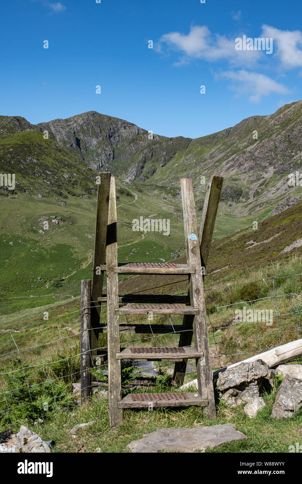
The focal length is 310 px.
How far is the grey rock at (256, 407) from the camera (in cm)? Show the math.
Edge pixels: (262, 398), (246, 414)
Actual span: about 33.5 cm
Apparent span = sqrt((262 - 246)^2 + (414 - 398)^2) = 23 px
Distance from the camera = focal length * actual span / apparent span = 310 * 33.5 / 23 = 451.5 cm
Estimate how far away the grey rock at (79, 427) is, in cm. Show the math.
Edge pixels: (69, 432), (92, 421)
Actual span: about 37.1 cm
Apparent span = sqrt((92 - 69)^2 + (432 - 421)^2) = 25 px
Distance from the camera = focal length * actual span / apparent span = 310 * 37.1 / 25 = 460.0 cm
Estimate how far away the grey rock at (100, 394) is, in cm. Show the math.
Edge pixels: (93, 394), (108, 393)
Actual span: about 28.3 cm
Apparent span = sqrt((108 - 93)^2 + (394 - 393)^2) = 15 px
Distance from the camera = focal length * actual span / apparent span = 310 * 28.3 / 15 = 584.9 cm
